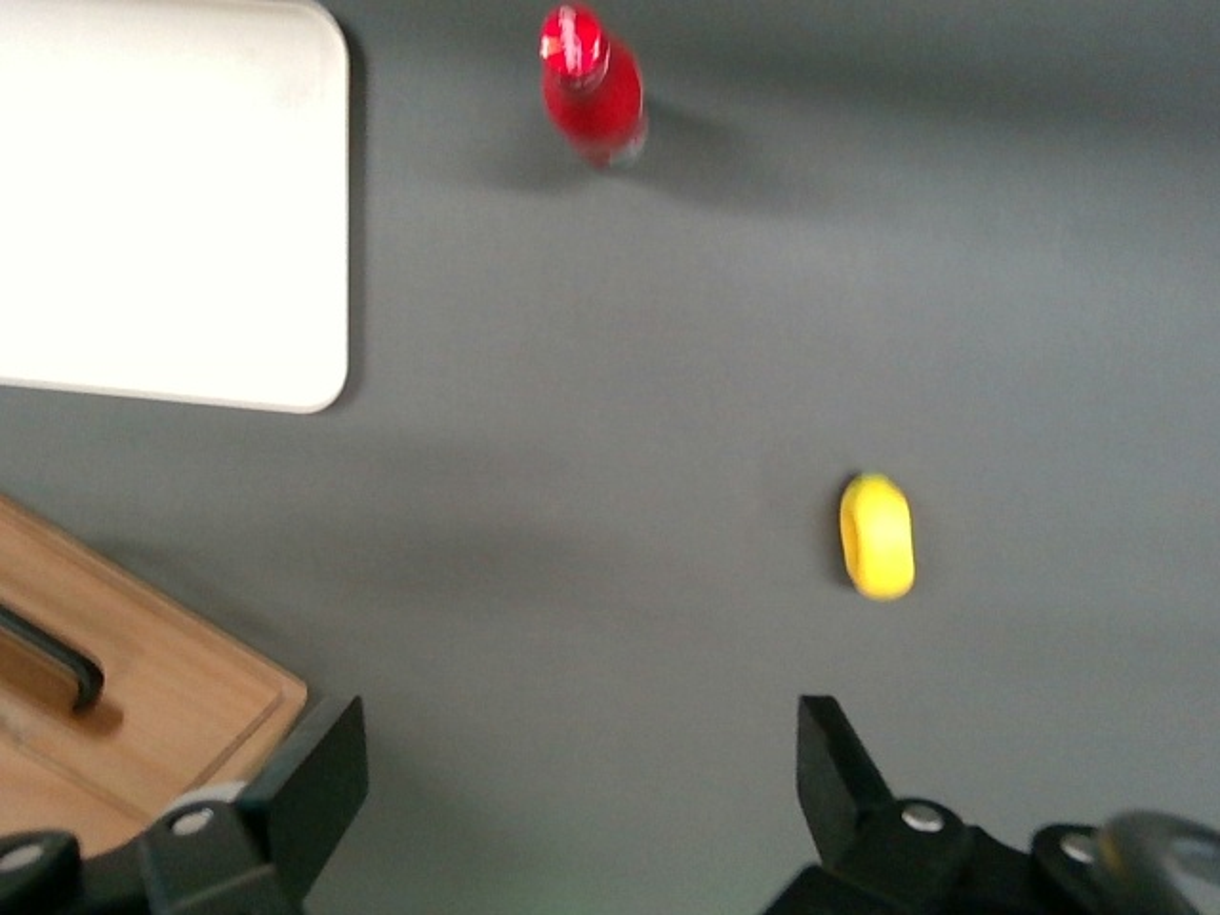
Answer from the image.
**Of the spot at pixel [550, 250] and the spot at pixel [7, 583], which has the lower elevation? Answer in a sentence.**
The spot at pixel [550, 250] is lower.

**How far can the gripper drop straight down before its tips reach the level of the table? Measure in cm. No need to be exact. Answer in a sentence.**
The drop is 38 centimeters.

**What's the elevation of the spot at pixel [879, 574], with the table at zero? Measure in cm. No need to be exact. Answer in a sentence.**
Its height is 5 centimeters.

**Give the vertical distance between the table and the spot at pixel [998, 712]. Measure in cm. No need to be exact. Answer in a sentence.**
Its height is 0 centimeters.

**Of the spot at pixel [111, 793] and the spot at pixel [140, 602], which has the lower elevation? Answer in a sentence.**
It's the spot at pixel [140, 602].

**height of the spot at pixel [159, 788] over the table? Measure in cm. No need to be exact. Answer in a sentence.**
Its height is 14 centimeters.

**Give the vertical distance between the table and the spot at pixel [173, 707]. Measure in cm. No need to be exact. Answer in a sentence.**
Its height is 9 centimeters.

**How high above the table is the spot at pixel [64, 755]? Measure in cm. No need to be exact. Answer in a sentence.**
Its height is 16 centimeters.

